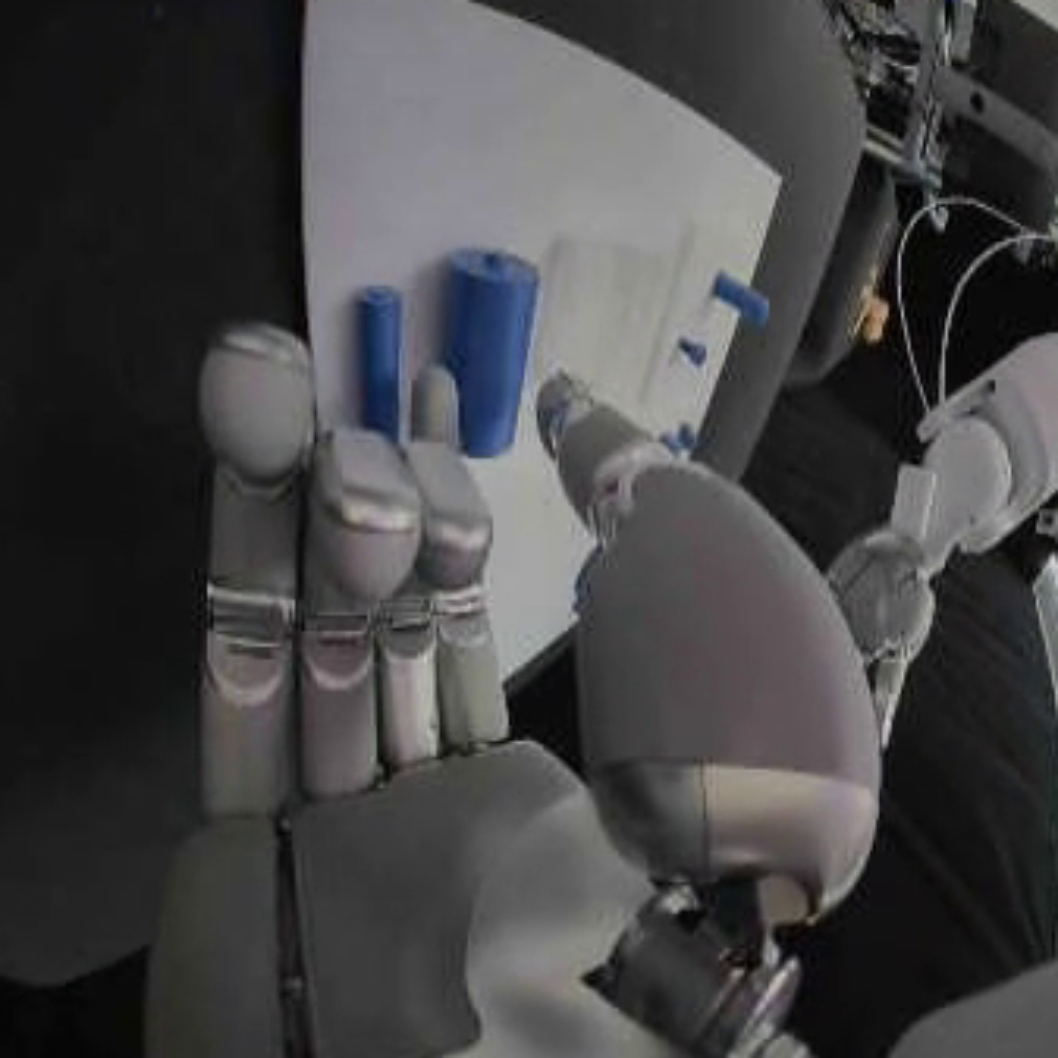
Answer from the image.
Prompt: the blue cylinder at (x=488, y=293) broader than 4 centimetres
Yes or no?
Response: no

